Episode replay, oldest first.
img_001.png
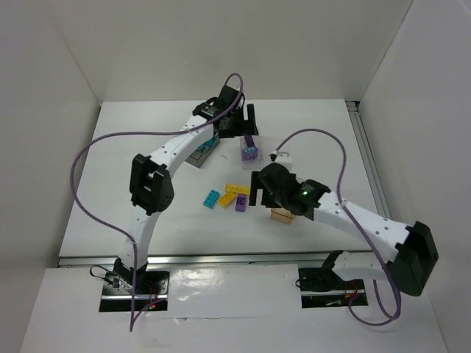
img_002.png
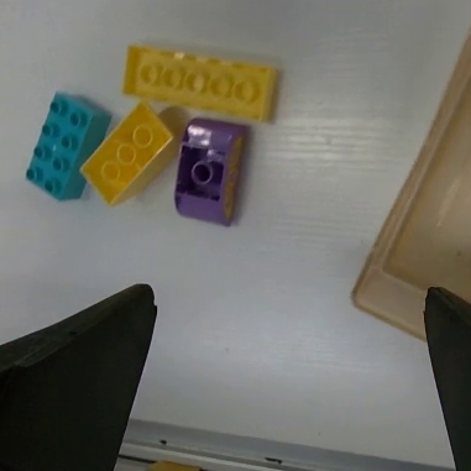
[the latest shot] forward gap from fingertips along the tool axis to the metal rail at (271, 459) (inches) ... 0.5
